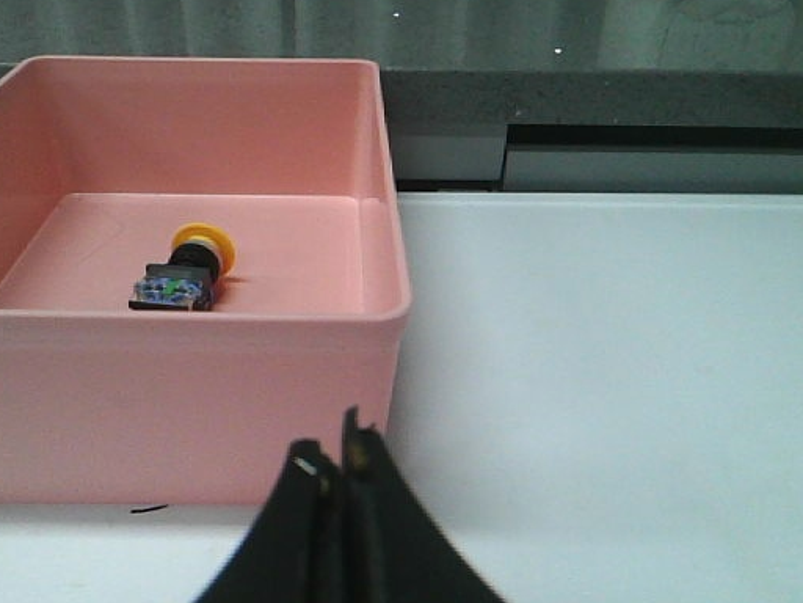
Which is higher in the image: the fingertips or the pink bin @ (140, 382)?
the pink bin @ (140, 382)
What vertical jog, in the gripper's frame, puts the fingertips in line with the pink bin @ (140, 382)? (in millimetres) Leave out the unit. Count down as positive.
62
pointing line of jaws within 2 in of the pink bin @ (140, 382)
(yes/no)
no
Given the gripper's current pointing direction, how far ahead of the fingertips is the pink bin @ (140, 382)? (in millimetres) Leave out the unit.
154
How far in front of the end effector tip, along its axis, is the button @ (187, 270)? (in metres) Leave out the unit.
0.298
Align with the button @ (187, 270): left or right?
left
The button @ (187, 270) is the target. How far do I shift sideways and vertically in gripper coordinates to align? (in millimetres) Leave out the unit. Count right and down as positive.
-80, 70
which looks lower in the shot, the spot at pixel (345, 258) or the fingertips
the fingertips
